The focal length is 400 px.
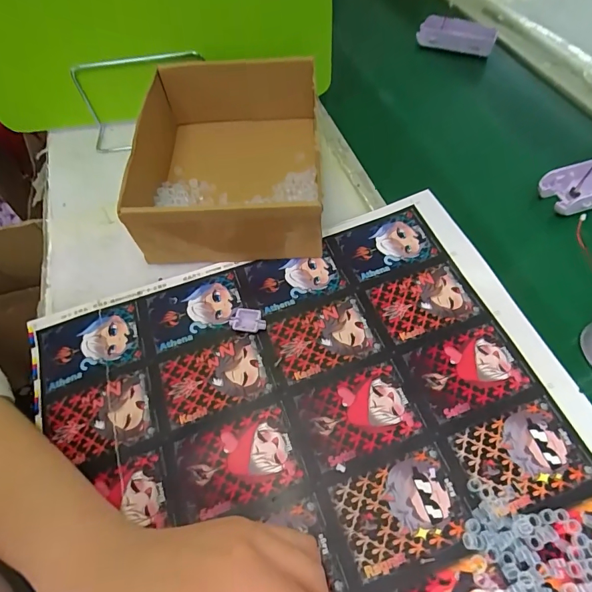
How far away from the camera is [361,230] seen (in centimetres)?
39.2

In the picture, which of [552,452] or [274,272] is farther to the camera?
[274,272]

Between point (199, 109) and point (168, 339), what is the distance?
11.24 inches

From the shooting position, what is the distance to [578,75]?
552 mm

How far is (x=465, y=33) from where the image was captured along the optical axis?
587 mm

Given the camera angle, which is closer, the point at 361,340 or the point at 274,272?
the point at 361,340

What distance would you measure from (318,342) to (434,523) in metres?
0.148

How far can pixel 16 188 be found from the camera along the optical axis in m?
0.770

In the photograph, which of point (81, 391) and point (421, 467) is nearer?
point (421, 467)

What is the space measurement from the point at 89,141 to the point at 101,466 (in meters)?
0.402

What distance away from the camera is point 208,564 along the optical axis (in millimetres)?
183

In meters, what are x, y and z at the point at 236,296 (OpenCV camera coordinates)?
(-0.054, 0.000, 0.359)

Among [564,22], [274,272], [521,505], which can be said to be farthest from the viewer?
[564,22]

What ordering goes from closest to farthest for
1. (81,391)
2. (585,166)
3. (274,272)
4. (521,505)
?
(521,505)
(81,391)
(274,272)
(585,166)

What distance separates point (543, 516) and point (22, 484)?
1.046 feet

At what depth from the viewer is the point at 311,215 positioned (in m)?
0.325

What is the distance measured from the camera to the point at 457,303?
1.118 feet

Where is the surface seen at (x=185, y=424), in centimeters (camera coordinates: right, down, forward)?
(-8.3, 9.6, 29.8)

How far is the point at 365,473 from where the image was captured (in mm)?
275

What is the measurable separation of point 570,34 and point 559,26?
31 mm

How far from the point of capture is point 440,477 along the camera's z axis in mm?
273

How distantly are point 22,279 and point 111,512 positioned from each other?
0.664 meters

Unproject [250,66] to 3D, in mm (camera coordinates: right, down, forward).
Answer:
(-47, -240, 418)
